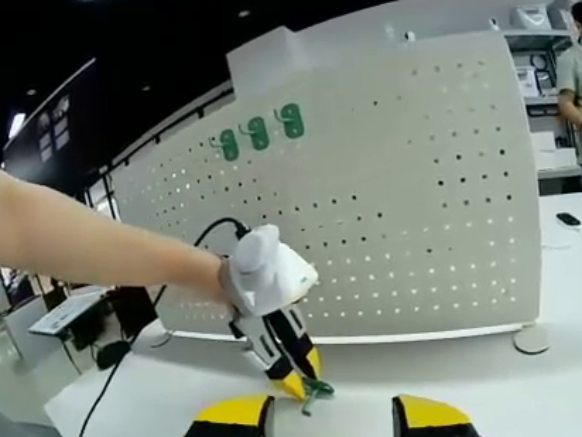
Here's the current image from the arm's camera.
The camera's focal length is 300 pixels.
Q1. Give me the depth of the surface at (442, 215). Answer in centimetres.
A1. The depth is 30.8cm.

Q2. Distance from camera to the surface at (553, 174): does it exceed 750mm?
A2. Yes.

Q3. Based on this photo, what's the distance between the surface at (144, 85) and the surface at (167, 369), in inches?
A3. Estimated: 146.0in.

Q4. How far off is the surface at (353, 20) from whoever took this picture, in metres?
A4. About 2.496m.

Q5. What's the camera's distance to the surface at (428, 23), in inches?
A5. The depth is 85.8in.

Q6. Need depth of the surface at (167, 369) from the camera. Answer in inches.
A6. I'd estimate 18.0in.

